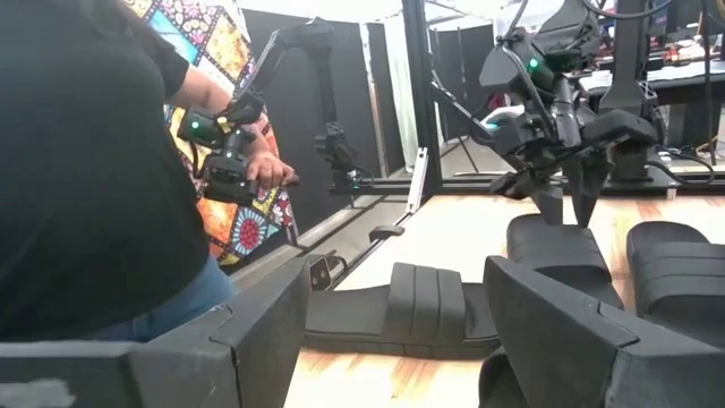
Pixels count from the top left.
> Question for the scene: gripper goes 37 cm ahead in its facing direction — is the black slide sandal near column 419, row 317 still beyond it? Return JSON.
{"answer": false}
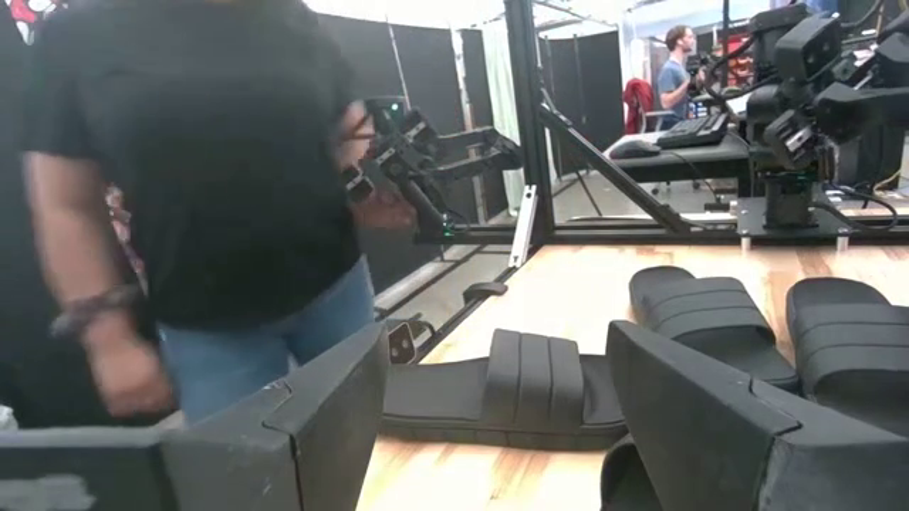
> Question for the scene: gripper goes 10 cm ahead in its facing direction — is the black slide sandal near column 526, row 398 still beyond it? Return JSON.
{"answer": true}
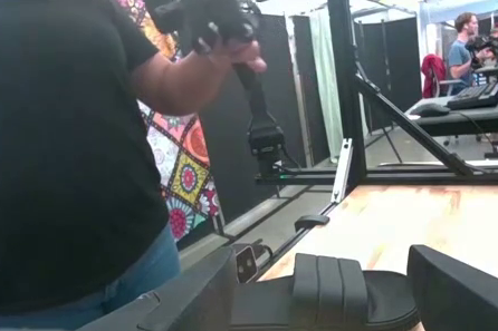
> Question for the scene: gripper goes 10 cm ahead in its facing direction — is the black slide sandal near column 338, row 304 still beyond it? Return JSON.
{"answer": true}
